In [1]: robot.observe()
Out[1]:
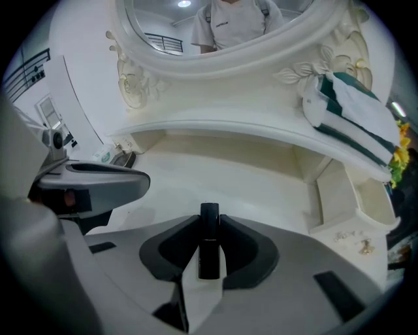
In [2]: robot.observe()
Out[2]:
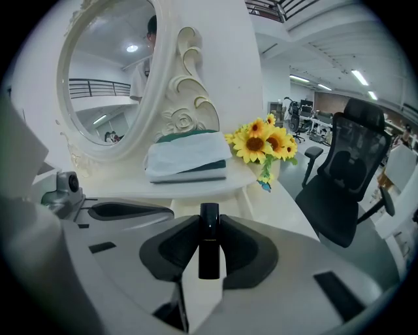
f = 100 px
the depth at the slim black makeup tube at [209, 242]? ~95 mm.
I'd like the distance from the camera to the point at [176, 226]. ~78 mm.
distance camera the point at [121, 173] ~277 mm.
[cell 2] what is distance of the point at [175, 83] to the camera ~171 mm.
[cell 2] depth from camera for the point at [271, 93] ~2350 mm.
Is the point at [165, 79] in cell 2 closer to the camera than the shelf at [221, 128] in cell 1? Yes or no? No.
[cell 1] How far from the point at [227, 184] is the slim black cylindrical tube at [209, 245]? ~92 mm.
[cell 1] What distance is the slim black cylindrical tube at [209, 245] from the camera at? ~90 mm.
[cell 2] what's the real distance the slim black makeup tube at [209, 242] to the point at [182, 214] ~120 mm.
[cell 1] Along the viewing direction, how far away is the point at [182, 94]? ~198 mm.
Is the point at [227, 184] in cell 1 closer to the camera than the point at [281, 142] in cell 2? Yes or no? Yes.
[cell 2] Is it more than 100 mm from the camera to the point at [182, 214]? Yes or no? Yes.
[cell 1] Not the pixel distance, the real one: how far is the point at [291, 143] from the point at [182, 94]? ~237 mm.
